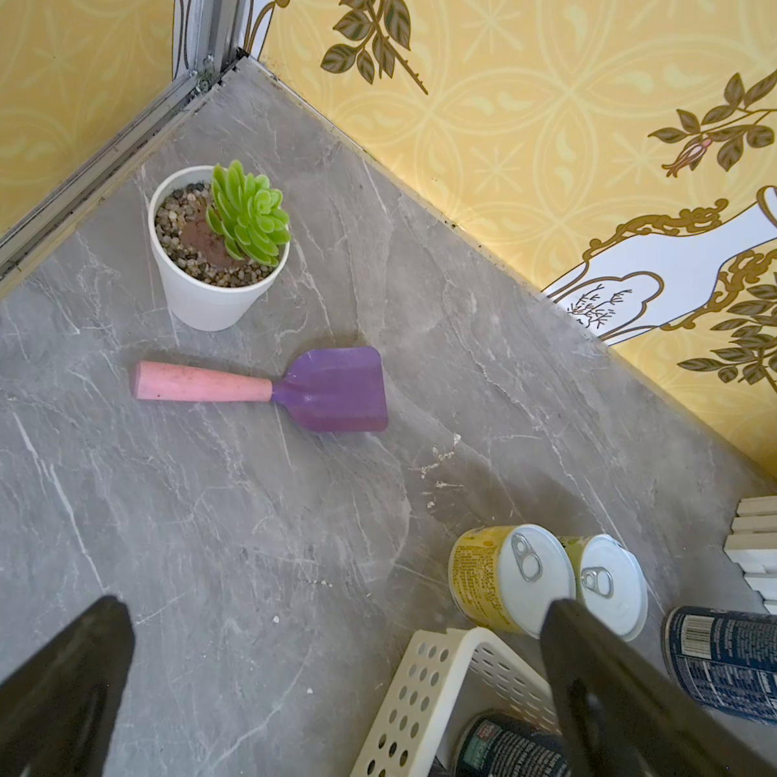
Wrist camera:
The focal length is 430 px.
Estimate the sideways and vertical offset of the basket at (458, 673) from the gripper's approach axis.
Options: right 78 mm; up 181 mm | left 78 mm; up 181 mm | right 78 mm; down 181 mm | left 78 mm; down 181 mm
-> right 78 mm; down 181 mm
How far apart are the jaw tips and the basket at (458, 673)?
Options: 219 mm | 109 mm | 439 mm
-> 219 mm
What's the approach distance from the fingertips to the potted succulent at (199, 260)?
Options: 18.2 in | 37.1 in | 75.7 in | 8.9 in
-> 8.9 in
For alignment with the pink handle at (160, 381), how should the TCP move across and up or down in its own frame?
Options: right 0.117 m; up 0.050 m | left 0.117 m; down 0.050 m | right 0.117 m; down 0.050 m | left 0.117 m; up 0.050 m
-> left 0.117 m; down 0.050 m
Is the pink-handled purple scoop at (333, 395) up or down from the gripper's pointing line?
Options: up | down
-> down
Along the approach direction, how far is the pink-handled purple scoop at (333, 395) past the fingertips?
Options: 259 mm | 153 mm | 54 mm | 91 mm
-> 259 mm
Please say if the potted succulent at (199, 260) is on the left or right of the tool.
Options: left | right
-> left
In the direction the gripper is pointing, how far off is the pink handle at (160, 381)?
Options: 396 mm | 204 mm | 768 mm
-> 204 mm
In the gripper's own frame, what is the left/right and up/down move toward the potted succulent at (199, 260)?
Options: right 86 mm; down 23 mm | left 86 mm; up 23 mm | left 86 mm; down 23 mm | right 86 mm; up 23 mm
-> left 86 mm; up 23 mm
